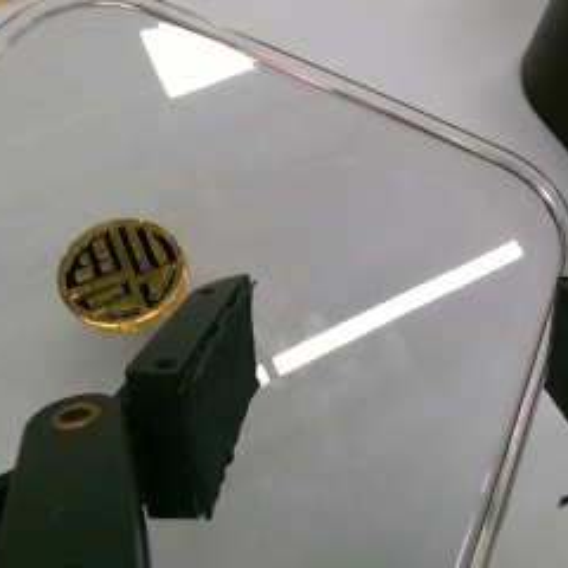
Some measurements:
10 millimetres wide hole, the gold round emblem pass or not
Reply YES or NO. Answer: NO
